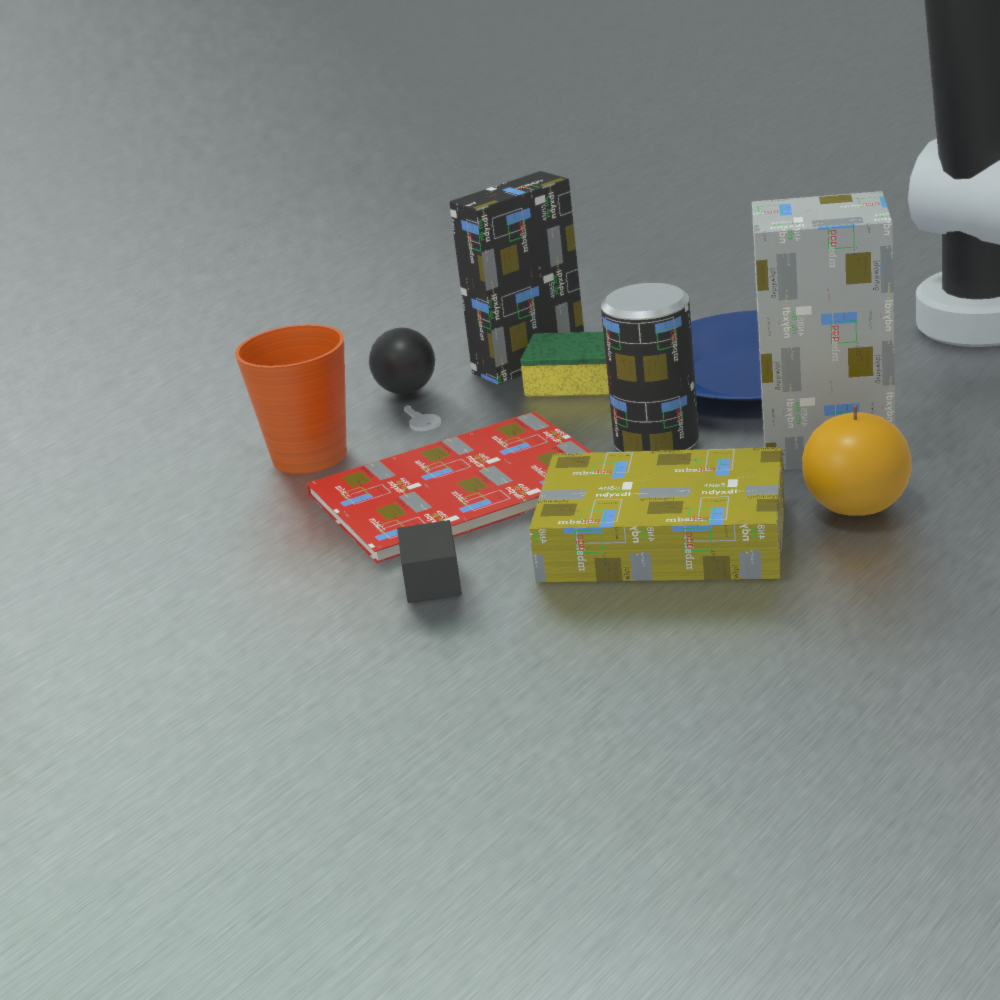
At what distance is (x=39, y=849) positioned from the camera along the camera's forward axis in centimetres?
100.0

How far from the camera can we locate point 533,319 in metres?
1.512

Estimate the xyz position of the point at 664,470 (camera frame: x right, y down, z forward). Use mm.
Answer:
(115, -21, 1236)

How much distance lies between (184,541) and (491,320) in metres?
0.336

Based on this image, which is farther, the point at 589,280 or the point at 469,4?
the point at 469,4

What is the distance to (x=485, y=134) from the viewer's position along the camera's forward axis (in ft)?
7.280

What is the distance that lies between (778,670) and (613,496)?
0.639 feet

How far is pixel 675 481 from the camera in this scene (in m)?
1.219

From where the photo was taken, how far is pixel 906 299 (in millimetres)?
1577

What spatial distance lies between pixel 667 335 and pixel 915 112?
0.933 metres

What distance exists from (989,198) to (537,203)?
1.197 ft

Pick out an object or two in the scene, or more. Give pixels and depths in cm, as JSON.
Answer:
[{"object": "book", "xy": [445, 483], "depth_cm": 133.2}, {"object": "box", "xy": [660, 516], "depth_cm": 117.7}]

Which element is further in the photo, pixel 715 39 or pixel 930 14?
pixel 715 39

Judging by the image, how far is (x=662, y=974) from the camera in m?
0.853

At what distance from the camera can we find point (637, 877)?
919 millimetres

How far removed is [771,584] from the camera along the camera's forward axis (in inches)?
45.91

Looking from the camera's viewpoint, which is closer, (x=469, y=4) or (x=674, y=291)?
(x=674, y=291)

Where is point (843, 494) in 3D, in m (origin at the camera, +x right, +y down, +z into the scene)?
(0.234, -0.004, 1.203)
